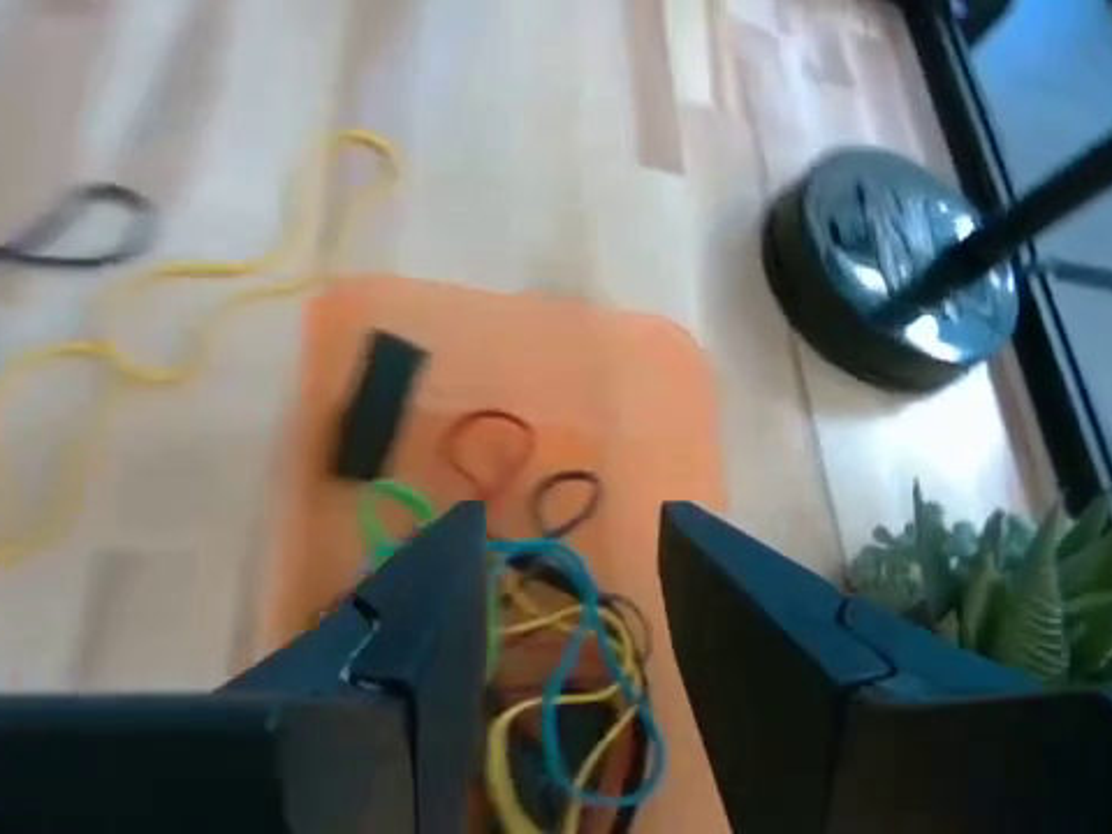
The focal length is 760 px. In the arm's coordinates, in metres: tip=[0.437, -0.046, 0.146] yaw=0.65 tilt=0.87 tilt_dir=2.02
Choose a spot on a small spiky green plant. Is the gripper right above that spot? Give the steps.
Small spiky green plant: pixel (1036, 594)
Going straight down, the gripper lands at: (439, 689)
Gap right in the picture ≈ 0.143 m
Gap up in the picture ≈ 0.016 m
Picture right, in the arm's axes = (cos(yaw), sin(yaw)) = (cos(0.65), sin(0.65)) = (0.796, 0.605)
Picture up, in the arm's axes = (-sin(yaw), cos(yaw)) = (-0.605, 0.796)
Move = gap right × picture right + gap up × picture up = 0.143 × (0.796, 0.605) + 0.016 × (-0.605, 0.796) = (0.104, 0.099) m
Goal = tip + move = (0.437, -0.046) + (0.104, 0.099) = (0.541, 0.053) m
Distance to move = √(0.104² + 0.099²) = 0.144 m
Lined up (within 0.02 m)? 0.144 ≥ 0.02, so no
